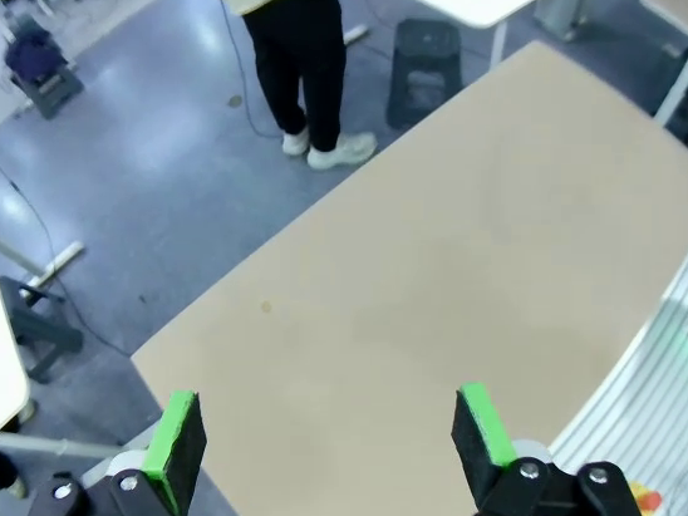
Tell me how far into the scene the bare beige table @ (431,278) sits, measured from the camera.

Roughly 77.5 cm.

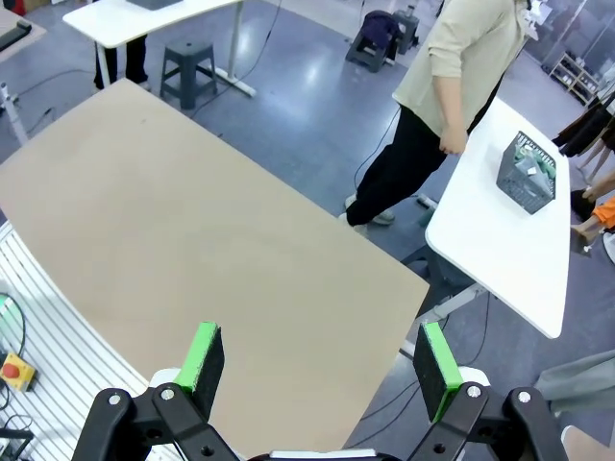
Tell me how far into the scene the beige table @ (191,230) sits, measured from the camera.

Roughly 79.5 cm.

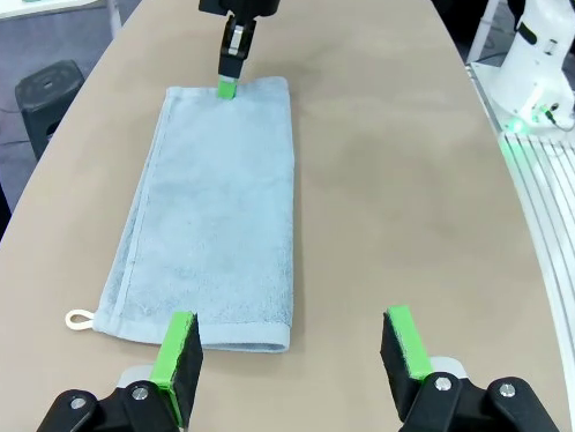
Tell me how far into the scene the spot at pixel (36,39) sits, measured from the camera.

Roughly 234.7 cm.

